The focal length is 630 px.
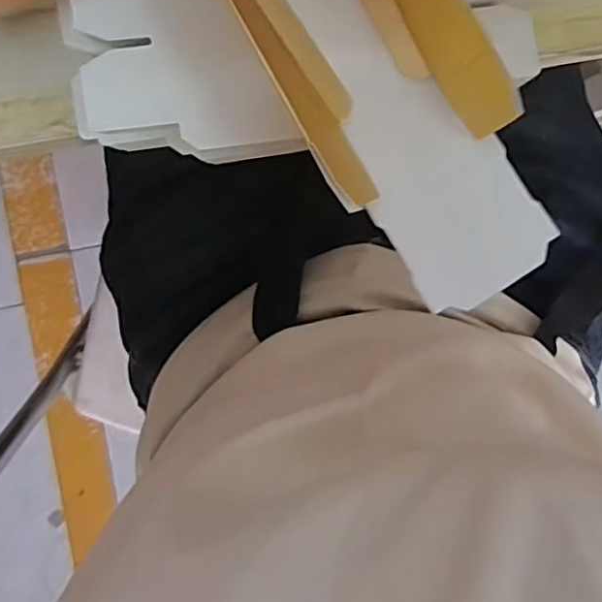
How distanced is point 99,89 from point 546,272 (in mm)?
289

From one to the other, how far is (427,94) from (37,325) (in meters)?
0.92

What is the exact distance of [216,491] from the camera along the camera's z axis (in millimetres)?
259

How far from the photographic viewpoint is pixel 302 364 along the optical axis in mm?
324

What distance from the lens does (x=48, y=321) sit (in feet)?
3.35

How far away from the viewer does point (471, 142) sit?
0.689 feet

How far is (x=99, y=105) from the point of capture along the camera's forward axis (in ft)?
0.69

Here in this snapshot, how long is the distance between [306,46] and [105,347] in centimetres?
43.2

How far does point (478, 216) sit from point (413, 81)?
0.05m

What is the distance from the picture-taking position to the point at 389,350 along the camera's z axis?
1.055 ft

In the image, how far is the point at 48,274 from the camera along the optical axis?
101.8 cm

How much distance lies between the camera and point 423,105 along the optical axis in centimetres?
21.1

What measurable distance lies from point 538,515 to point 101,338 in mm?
443

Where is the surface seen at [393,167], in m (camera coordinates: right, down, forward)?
(0.032, -0.046, 0.209)

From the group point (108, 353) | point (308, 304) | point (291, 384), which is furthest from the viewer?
point (108, 353)

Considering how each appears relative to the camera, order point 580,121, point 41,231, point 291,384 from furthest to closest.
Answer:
1. point 41,231
2. point 580,121
3. point 291,384

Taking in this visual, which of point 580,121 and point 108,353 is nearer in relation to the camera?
point 580,121

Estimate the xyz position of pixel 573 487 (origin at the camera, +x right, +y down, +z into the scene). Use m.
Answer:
(0.102, 0.068, 0.233)

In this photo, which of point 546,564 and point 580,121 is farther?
point 580,121

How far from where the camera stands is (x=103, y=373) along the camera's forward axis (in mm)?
587

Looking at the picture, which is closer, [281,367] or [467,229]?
[467,229]

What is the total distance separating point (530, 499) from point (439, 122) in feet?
0.46

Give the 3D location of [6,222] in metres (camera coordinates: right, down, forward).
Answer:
(-0.436, -0.125, 1.009)
